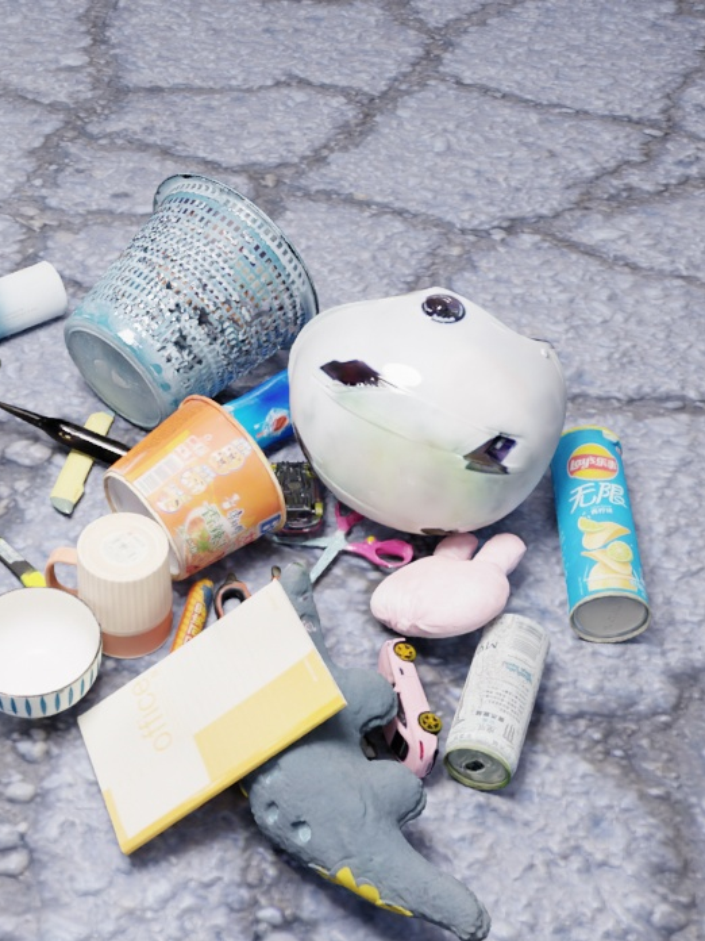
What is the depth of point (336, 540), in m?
1.167
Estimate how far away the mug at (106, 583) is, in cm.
108.4
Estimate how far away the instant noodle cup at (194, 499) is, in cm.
113.6
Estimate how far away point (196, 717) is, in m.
0.974
